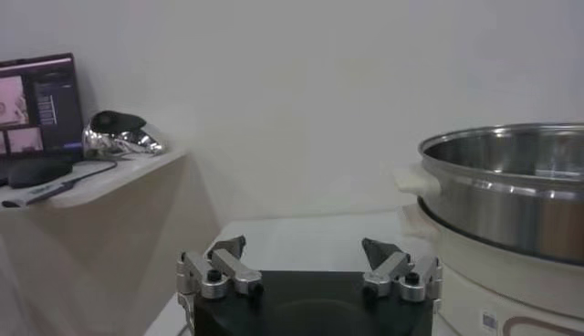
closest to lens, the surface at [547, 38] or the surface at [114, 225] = surface at [547, 38]
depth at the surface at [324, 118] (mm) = 700
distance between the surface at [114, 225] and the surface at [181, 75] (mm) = 463
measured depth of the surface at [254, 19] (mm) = 669
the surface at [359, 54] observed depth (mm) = 660
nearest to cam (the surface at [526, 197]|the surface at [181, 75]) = surface at [526, 197]
